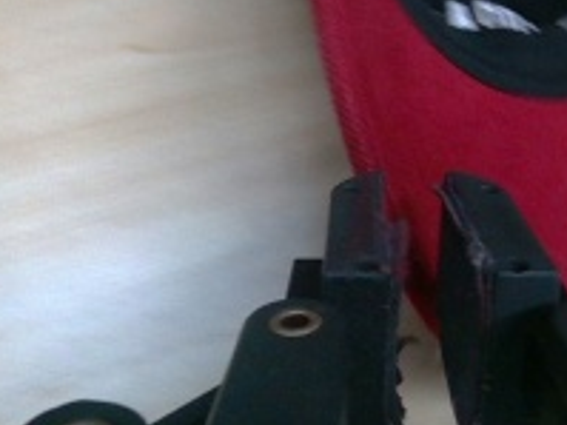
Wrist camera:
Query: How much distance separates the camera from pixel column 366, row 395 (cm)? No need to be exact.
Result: approx. 8 cm
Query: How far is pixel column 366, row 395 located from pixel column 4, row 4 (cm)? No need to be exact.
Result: approx. 19 cm
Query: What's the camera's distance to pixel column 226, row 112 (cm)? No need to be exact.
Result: approx. 19 cm
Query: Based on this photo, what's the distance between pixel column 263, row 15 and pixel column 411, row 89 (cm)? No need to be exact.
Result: approx. 6 cm
